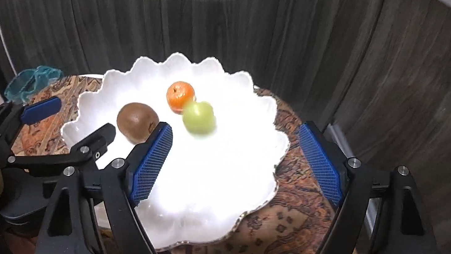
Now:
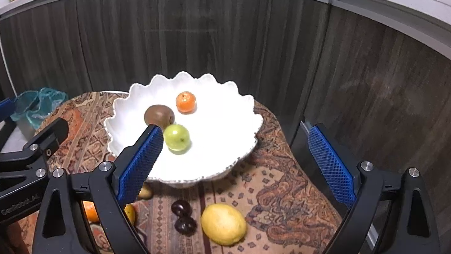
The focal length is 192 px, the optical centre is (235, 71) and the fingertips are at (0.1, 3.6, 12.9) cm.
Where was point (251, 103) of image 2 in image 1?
[272, 111]
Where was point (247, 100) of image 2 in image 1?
[266, 104]
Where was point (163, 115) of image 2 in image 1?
[140, 122]
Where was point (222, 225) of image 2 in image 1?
out of view
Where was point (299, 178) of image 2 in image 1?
[325, 224]
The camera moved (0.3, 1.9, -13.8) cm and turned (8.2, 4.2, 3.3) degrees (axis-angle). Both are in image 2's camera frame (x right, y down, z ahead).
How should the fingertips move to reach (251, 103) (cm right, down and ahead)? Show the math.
Same point in image 1: (272, 111)
Lens distortion: small
Corrected for the turn = (272, 111) rotated by (-8.2, -4.2, -3.3) degrees = (262, 138)
Shift in y = 138 − 103 = 35 px
Pixels from centre = 138 − 71 = 67 px
Depth = (focal length × move down − pixels from centre × move ahead) / shift = (192 × 1.9 − 67 × (-13.8)) / 35 = (364.8 − (-924.6)) / 35 = 1289.4 / 35 = 36.8 cm
Right of the camera ≈ 3.2 cm
Down from the camera ≈ 6.3 cm
Offset = (right, down, depth) − fingertips = (3.2, 6.3, 36.8) − (0.1, 3.6, 12.9) = (3.1, 2.7, 23.9) cm
Is that point where the fingertips would close? no
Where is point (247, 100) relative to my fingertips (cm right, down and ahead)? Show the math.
Same point in image 1: (266, 104)
Lens distortion: small
Corrected for the turn = (266, 104) rotated by (-8.2, -4.2, -3.3) degrees = (255, 131)
Shift in y = 131 − 100 = 31 px
Pixels from centre = 131 − 71 = 60 px
Depth = (focal length × move down − pixels from centre × move ahead) / shift = (192 × 1.9 − 60 × (-13.8)) / 31 = (364.8 − (-828)) / 31 = 1192.8 / 31 = 38.5 cm
Right of the camera = (x − centre x) × depth / focal length = (247 − 235) × 38.5 / 192 = 2.4 cm
Down from the camera = (y − centre y) × depth / focal length = (100 − 71) × 38.5 / 192 = 5.8 cm
Offset = (right, down, depth) − fingertips = (2.4, 5.8, 38.5) − (0.1, 3.6, 12.9) = (2.3, 2.2, 25.6) cm
Is that point where the fingertips would close? no
